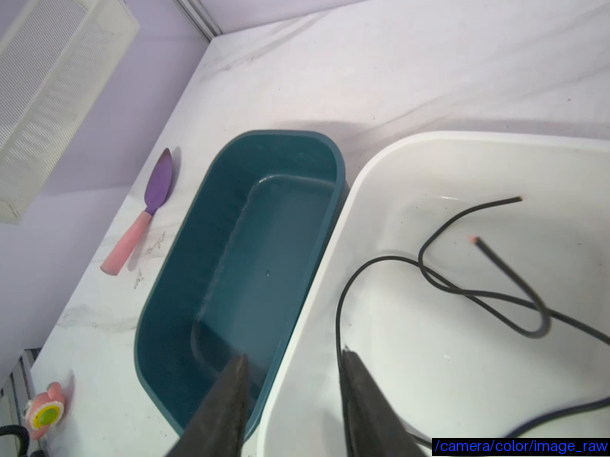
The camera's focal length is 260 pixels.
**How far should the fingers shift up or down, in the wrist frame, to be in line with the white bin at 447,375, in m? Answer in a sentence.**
Jog 0.079 meters down.

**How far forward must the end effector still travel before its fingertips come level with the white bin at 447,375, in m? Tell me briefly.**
0.048 meters ahead.

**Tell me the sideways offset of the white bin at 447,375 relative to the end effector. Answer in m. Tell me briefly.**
Looks like 0.106 meters right.

